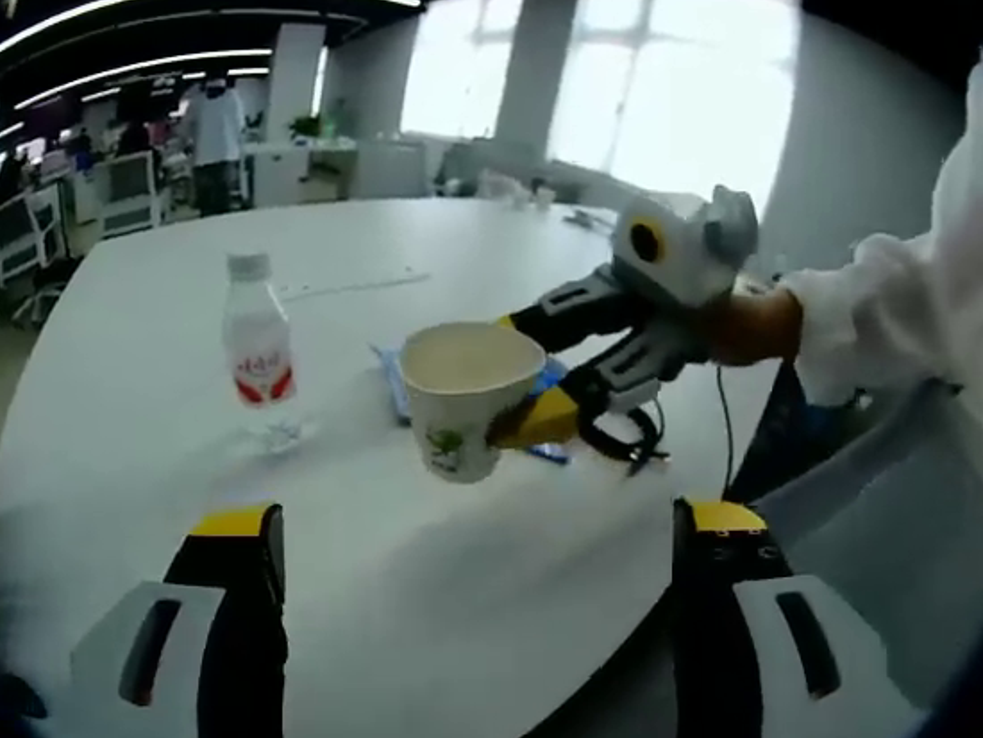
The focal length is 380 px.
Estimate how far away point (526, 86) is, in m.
2.684
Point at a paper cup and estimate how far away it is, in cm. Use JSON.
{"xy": [465, 399], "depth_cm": 18.0}
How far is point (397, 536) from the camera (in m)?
0.257
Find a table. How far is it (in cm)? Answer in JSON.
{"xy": [447, 620], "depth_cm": 20.5}
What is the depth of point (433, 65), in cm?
343.8
